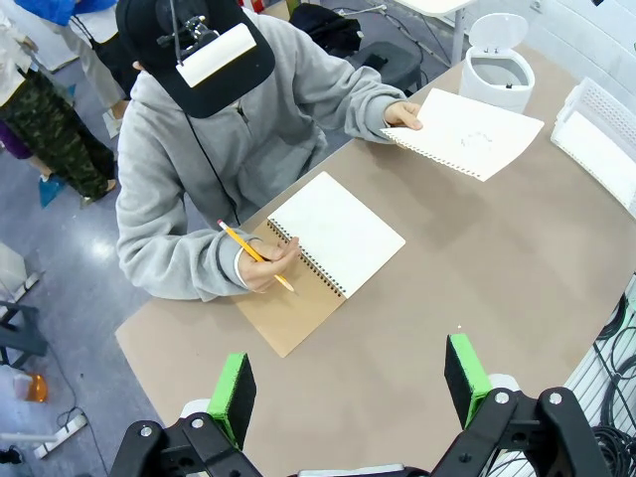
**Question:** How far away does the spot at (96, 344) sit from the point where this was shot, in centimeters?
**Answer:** Maybe 150.9 centimeters.

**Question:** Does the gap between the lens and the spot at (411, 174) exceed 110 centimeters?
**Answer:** No

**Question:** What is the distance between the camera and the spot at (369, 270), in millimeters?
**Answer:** I'd estimate 583 millimeters.

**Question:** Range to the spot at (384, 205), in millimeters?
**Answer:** It's about 625 millimeters away.

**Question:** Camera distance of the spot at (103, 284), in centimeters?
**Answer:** Approximately 163.2 centimeters.

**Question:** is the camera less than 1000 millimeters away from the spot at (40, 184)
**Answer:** No

